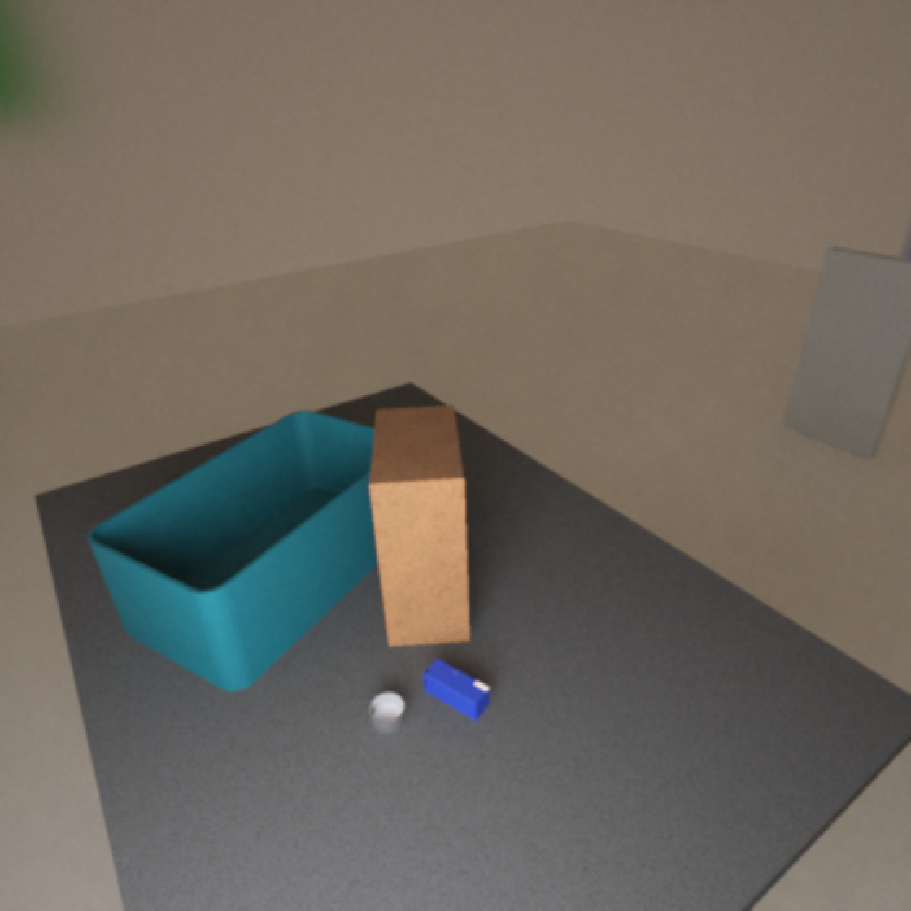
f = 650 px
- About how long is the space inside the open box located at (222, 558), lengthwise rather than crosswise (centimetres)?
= 37
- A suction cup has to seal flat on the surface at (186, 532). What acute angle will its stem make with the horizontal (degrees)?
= 0
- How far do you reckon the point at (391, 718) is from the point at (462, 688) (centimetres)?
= 8
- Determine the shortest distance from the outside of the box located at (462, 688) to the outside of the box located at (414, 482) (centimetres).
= 5
